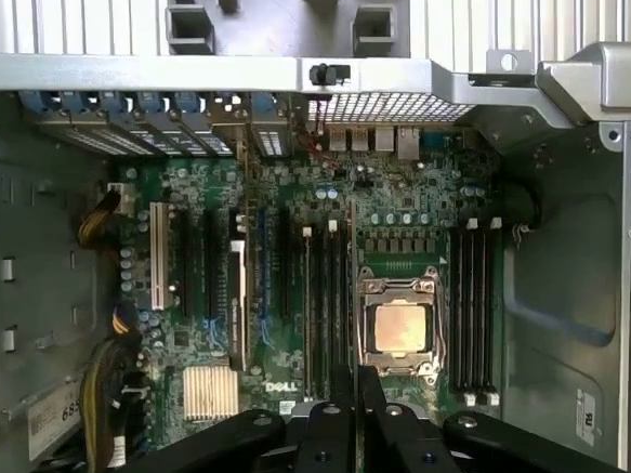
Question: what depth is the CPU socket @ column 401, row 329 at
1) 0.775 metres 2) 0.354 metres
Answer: 2

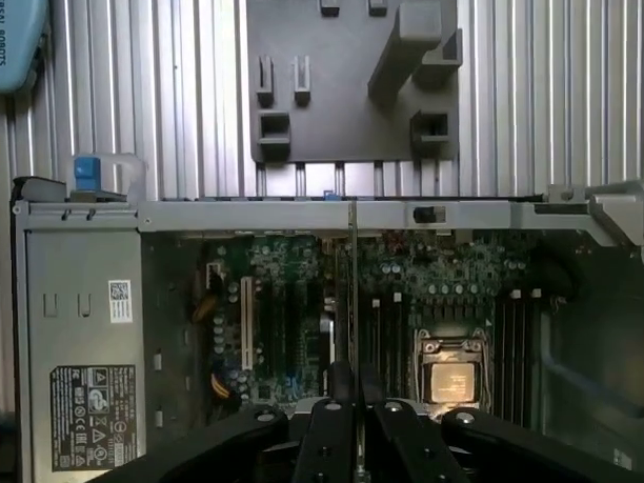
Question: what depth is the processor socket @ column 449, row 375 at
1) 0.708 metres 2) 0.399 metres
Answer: 2

